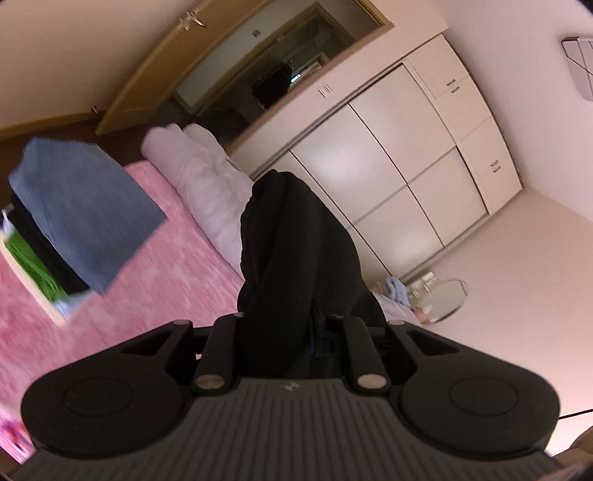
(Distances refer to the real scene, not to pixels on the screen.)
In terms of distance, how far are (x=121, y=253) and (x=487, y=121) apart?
2865 millimetres

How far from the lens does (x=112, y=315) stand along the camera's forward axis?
1.563 ft

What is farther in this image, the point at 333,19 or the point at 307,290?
the point at 333,19

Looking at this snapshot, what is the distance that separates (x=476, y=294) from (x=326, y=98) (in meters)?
2.101

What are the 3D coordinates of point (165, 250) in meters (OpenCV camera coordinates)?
(-0.381, 0.048, 0.756)

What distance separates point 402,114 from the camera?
2.062 metres

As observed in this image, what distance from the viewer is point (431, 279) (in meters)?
2.463

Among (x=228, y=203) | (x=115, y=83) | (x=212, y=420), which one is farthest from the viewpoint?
(x=115, y=83)

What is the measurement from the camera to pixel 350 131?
7.082 ft

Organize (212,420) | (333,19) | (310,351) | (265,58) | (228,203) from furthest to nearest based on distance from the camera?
(265,58) → (333,19) → (228,203) → (310,351) → (212,420)

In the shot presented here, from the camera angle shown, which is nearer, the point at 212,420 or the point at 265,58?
the point at 212,420

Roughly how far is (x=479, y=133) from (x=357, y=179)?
131.1 centimetres

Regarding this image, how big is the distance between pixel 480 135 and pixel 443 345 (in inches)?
109.82

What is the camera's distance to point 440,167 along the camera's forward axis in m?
2.233

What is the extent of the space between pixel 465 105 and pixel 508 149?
73.5cm

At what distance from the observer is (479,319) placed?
179.2 centimetres

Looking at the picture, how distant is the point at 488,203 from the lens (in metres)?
2.311

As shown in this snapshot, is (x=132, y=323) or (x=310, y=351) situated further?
(x=132, y=323)

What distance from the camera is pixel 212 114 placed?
136.37 inches

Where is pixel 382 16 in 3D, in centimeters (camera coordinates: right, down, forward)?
(75.4, -184.7, 169.8)

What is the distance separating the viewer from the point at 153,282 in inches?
25.44

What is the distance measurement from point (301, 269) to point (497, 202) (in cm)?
307.5

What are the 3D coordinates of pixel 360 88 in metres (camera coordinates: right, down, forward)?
(0.554, -1.205, 2.004)
